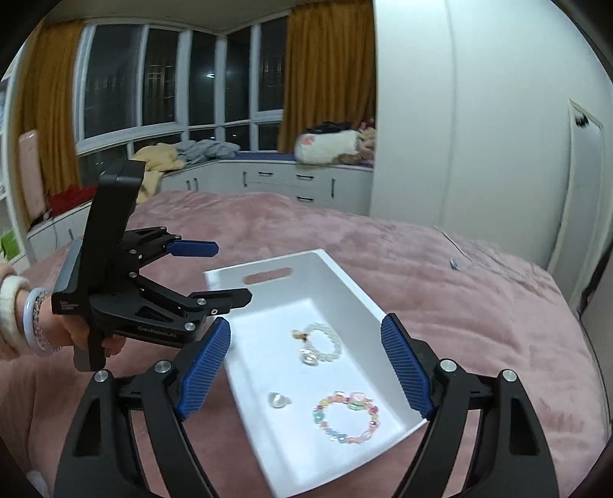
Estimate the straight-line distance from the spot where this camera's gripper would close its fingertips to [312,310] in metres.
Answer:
0.272

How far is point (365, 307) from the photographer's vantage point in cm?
27.0

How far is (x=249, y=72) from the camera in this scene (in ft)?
6.468

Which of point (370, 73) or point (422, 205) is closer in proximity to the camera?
point (422, 205)

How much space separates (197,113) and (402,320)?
9.412 ft

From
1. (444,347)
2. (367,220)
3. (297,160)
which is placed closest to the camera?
(444,347)

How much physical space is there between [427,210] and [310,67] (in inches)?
64.16

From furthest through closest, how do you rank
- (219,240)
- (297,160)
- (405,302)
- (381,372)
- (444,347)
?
(297,160)
(219,240)
(405,302)
(444,347)
(381,372)

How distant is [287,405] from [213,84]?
316.3cm

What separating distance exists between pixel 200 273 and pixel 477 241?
775 mm

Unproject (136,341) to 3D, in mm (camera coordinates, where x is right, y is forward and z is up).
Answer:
(-268, 281, -136)

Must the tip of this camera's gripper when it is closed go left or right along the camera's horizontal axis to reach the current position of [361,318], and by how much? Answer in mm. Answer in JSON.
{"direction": "right", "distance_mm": 67}

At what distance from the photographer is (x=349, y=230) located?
0.664m

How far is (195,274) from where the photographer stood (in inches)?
17.46

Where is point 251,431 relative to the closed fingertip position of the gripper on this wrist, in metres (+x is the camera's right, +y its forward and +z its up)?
(-0.044, 0.010, -0.099)

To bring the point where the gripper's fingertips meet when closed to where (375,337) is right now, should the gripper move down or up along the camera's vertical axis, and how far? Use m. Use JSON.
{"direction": "down", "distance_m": 0.062}

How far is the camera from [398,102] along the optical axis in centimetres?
90.4

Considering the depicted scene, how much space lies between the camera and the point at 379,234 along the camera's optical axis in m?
0.626

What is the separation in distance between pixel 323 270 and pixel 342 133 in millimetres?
1387

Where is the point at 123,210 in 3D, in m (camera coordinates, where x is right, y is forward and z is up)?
(-0.102, 0.101, 0.025)

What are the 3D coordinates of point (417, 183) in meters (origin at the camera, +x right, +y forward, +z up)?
(0.561, 1.063, 0.360)

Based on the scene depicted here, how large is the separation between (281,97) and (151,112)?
1380 mm

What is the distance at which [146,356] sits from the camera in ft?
0.865

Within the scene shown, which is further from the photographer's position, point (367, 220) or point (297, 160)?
point (297, 160)

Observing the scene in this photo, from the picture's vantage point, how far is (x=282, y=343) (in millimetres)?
336

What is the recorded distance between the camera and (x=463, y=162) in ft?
2.992

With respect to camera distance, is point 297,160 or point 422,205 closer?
point 422,205
